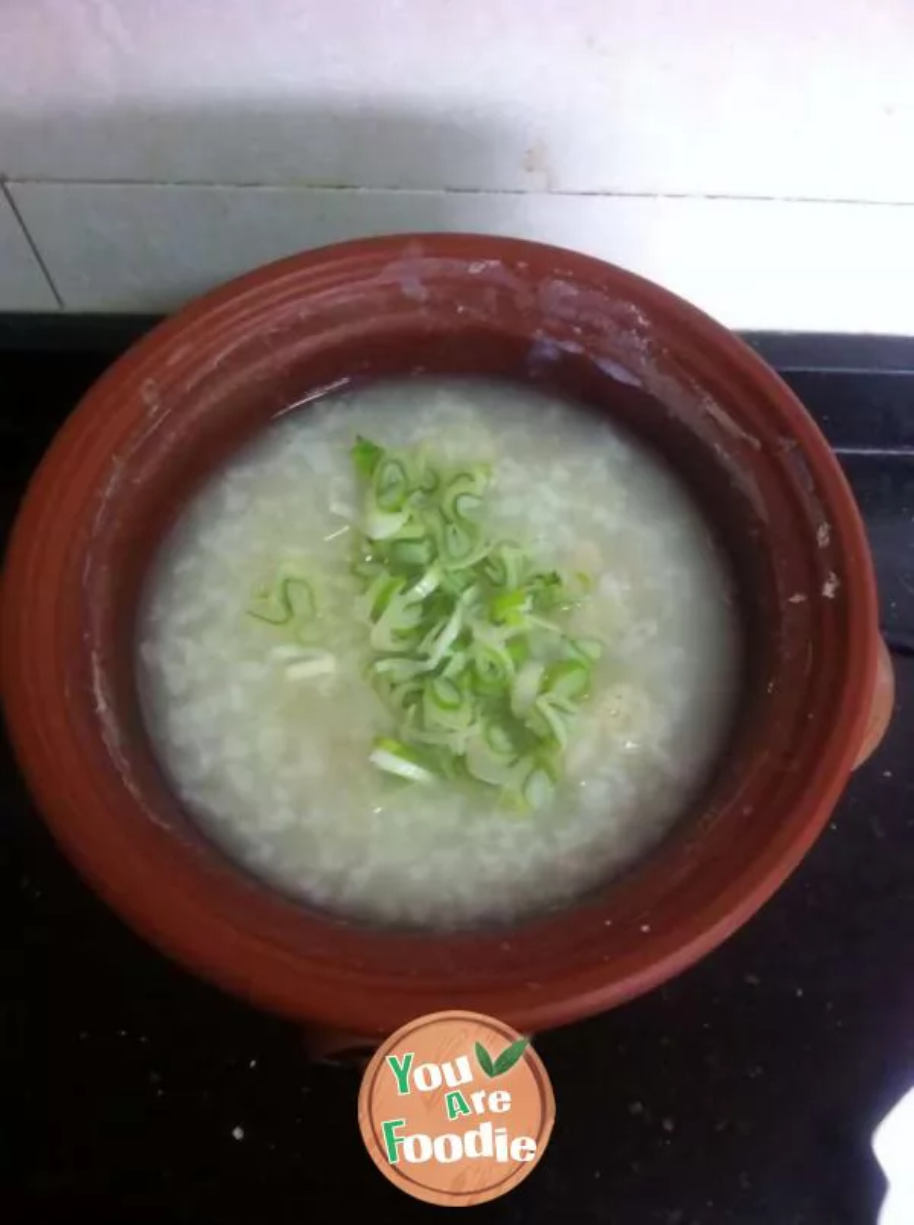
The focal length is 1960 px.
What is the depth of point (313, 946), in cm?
47.1
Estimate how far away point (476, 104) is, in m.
0.561
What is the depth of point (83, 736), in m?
0.488
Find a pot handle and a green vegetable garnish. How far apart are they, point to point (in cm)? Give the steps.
Pot handle: pixel (878, 706), depth ~ 53.1 cm
Green vegetable garnish: pixel (453, 633), depth ~ 52.7 cm
Offset across the image ~ 11.7 cm
Depth offset = 53.1 - 52.7 = 0.4 cm
Straight-line distance = sqrt(offset across the image**2 + depth offset**2) = sqrt(11.7**2 + 0.4**2) = 11.7 cm
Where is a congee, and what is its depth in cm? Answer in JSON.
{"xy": [436, 654], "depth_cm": 52.6}
